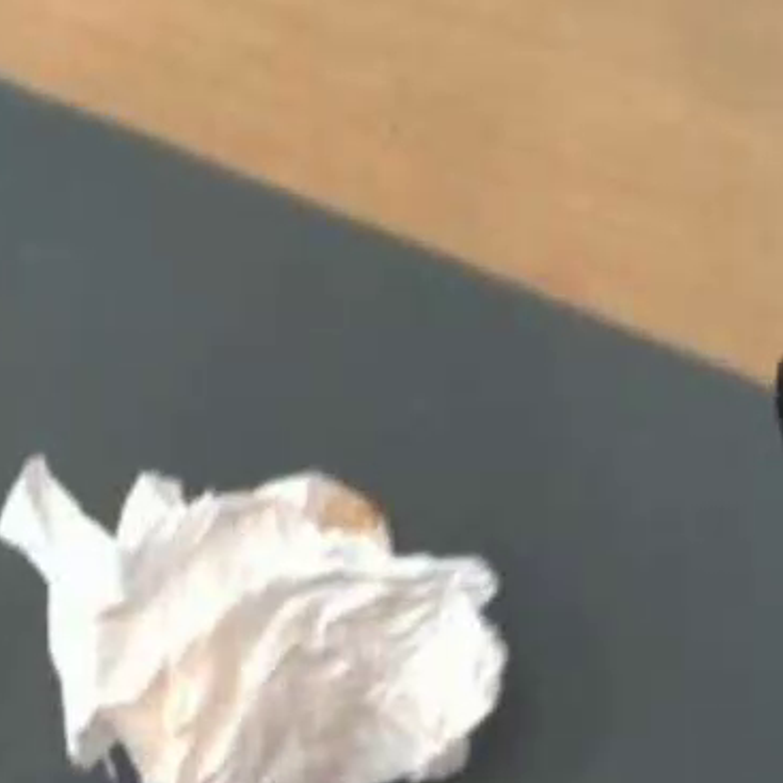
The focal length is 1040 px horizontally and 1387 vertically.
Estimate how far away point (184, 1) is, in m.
0.367
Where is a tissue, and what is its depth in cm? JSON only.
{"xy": [265, 638], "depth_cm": 19.5}
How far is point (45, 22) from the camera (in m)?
0.353
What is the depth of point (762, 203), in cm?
34.4
